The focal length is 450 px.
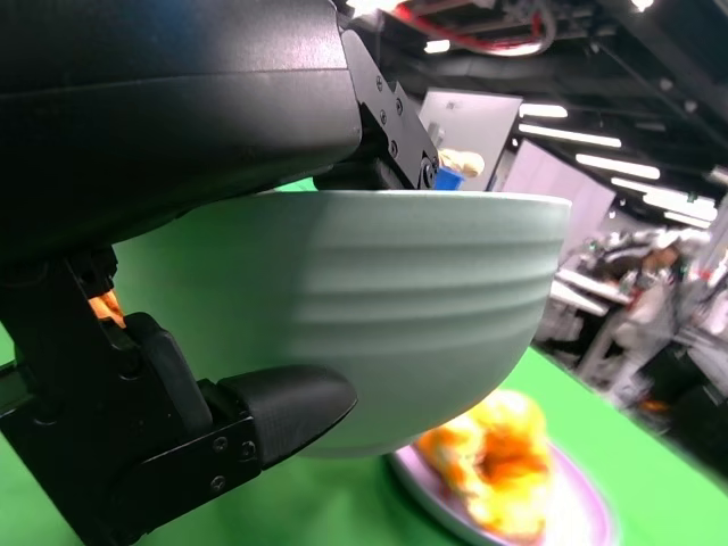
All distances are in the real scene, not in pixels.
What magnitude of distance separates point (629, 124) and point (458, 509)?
624.8 cm

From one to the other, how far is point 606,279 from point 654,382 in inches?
26.11

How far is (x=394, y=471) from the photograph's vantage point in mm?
333

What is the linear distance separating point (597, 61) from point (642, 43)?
0.612m

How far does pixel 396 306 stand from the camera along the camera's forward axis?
11.0 centimetres

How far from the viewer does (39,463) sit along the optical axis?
64 millimetres

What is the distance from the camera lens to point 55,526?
0.670ft

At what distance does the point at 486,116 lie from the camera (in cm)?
143.3

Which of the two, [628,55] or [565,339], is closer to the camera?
[565,339]

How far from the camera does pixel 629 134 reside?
17.708 feet

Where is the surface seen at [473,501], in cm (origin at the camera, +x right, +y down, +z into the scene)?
(6.4, 14.4, 28.1)

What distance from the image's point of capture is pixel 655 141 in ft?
17.796

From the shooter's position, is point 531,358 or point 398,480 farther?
point 531,358

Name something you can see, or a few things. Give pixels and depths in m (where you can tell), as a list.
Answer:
- bowl [421, 308]
- bread [495, 462]: 0.314 m

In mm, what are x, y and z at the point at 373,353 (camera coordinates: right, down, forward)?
(0, 20, 113)

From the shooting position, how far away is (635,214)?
561.1 centimetres

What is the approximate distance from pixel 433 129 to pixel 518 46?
4.198 meters

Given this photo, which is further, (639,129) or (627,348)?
(639,129)
